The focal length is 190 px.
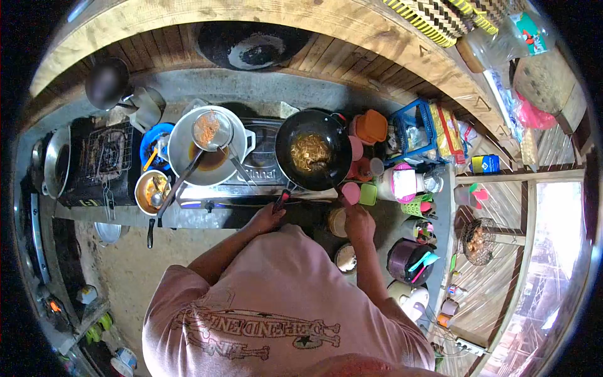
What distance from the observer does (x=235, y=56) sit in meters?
0.35

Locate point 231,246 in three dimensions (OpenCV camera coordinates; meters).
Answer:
(-0.200, 0.138, 0.493)

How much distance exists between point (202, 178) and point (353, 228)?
0.55 m

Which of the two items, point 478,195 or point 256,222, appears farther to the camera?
point 478,195

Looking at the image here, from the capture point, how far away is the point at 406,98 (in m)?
0.75

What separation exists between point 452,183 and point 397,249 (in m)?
0.53

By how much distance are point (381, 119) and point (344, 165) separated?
365mm

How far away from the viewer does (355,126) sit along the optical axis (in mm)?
910

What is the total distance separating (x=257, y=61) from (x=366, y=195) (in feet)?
2.66

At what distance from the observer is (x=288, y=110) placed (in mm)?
864

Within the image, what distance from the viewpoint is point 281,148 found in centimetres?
66.4

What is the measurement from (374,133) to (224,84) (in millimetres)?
730

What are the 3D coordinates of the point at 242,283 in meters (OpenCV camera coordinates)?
(-0.100, 0.142, 0.278)

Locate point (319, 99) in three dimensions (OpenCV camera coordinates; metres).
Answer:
(0.073, -0.462, 0.846)

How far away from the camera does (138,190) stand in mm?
608

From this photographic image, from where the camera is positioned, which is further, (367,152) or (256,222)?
(367,152)

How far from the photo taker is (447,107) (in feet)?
2.11

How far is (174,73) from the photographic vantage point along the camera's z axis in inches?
19.48

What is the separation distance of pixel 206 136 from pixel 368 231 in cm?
61.1

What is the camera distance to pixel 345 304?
0.28 metres
